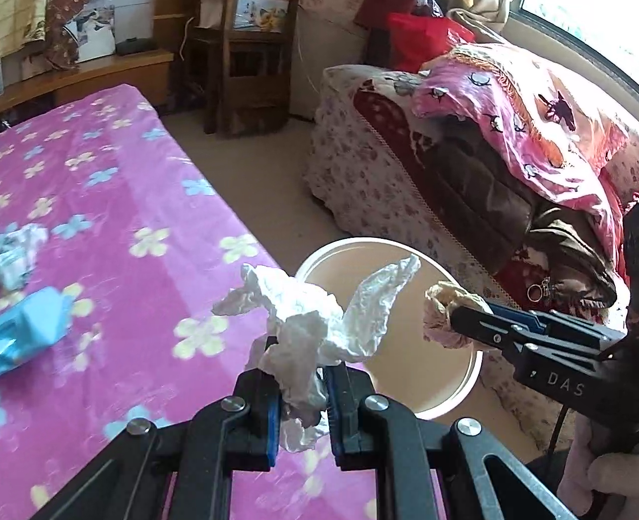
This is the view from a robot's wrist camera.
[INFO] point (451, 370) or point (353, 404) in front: point (353, 404)
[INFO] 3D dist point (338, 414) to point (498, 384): 83.7 cm
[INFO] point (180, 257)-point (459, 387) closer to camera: point (180, 257)
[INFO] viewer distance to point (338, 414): 7.3 cm
